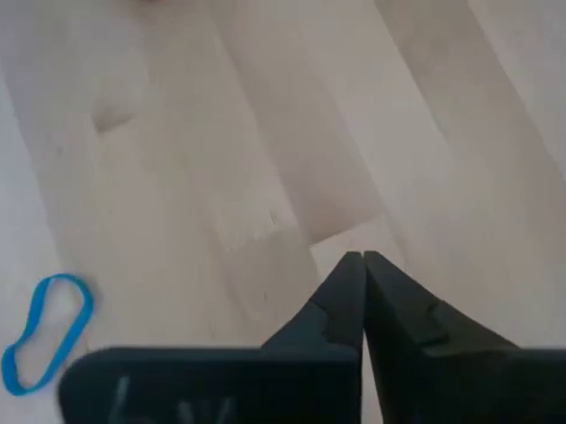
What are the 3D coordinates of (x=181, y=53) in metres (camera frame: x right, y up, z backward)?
(-0.062, 0.097, -0.239)

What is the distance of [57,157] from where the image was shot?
24.4 centimetres

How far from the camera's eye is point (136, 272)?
0.23 metres

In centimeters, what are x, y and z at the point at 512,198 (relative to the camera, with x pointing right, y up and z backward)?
(12.2, 0.7, -19.4)

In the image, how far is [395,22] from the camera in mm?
218

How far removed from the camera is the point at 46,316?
23.2 centimetres

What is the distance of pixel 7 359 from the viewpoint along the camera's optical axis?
0.23 m

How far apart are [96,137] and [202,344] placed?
13.9 cm

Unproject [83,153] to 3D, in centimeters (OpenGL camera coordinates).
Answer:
(-12.0, 3.5, -24.1)

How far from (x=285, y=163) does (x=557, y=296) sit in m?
0.16

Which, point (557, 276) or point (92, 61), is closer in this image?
point (557, 276)

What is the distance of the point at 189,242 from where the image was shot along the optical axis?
22.3cm

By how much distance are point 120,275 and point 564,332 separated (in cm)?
24.0

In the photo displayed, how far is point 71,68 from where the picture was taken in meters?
0.25

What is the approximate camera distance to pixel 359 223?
20.7cm

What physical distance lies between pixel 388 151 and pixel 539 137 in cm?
8.1

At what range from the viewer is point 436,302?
7.3cm

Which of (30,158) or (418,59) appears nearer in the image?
(418,59)

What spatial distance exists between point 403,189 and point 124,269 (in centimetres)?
16.4

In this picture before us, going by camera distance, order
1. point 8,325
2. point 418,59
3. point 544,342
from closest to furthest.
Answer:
point 544,342
point 418,59
point 8,325

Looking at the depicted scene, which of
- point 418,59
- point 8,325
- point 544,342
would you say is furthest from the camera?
point 8,325

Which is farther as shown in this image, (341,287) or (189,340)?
(189,340)

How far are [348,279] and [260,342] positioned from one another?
0.14 m
